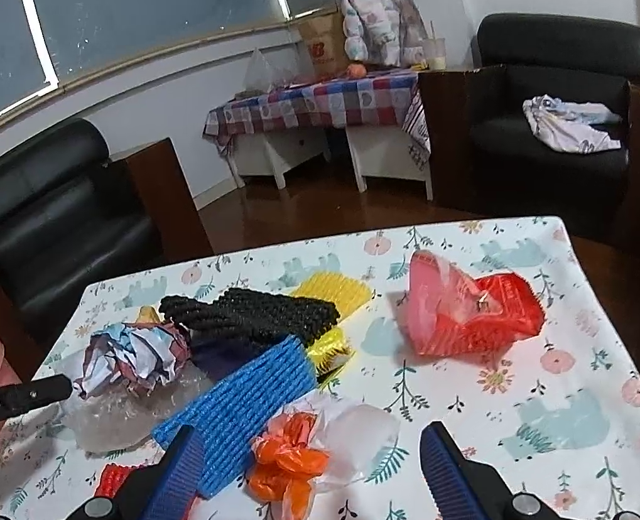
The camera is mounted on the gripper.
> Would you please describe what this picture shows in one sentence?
A gripper reaches over a table with a patterned white cloth holding a pile of colourful crumpled wrappers and textured packaging, with black armchairs and another cloth-covered table in the background.
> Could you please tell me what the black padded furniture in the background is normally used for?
Sitting on
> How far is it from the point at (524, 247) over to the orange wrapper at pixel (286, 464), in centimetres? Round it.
about 26 centimetres
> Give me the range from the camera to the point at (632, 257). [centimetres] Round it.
about 95 centimetres
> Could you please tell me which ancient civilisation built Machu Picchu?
The Inca
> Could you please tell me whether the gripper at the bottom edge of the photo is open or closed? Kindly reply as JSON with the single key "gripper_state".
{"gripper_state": "open"}
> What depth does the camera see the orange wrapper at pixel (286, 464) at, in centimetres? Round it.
about 14 centimetres
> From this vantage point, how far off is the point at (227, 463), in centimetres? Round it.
about 17 centimetres
